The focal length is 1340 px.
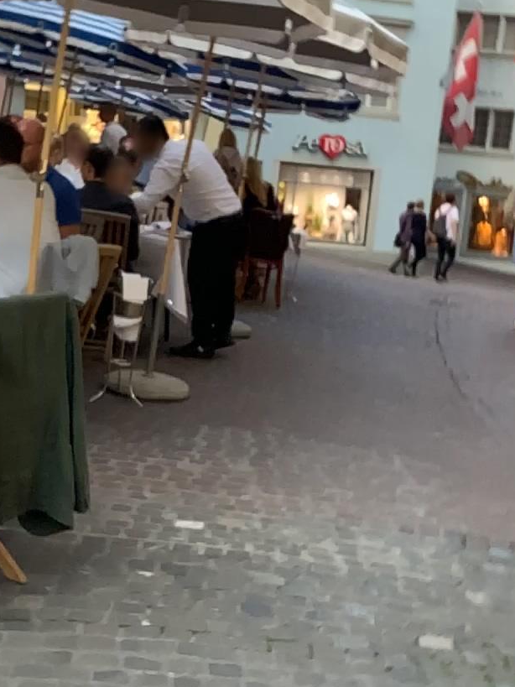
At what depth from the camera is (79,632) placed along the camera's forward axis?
11.9ft

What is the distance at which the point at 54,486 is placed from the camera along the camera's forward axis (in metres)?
4.04

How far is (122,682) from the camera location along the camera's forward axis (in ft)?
10.9

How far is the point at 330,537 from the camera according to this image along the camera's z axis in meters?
4.84

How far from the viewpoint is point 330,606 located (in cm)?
412
